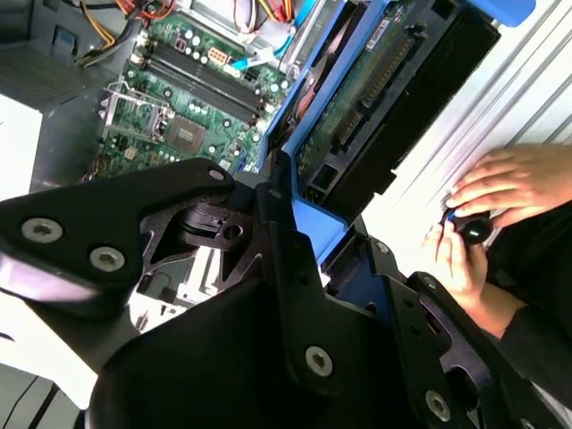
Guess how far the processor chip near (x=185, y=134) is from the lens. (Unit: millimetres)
434
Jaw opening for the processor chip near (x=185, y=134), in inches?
1.6
